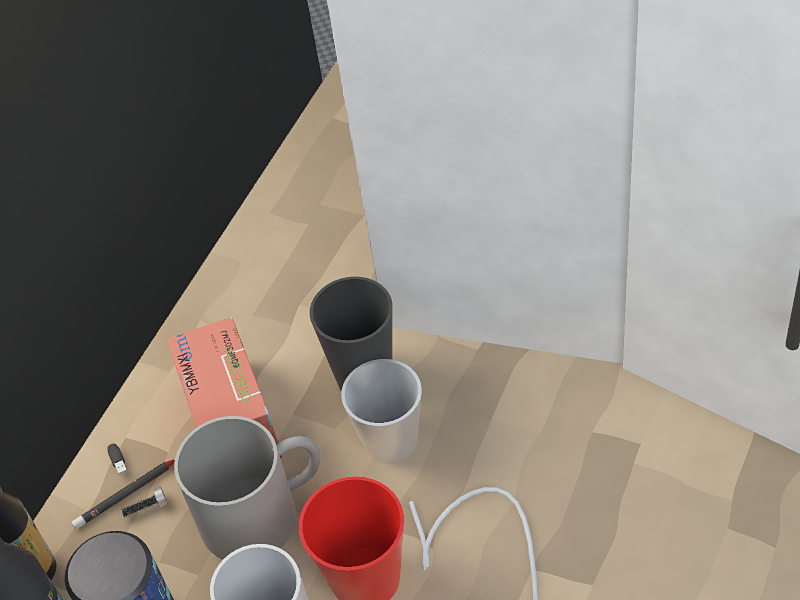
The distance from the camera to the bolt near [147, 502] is 4.4 feet.
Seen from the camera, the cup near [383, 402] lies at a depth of 4.5 feet.
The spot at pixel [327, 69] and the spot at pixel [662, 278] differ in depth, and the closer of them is the spot at pixel [662, 278].
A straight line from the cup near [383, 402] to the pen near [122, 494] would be 0.9 feet long.
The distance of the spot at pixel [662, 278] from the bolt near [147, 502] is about 1.7 feet.
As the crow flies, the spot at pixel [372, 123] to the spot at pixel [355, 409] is 0.9 feet.
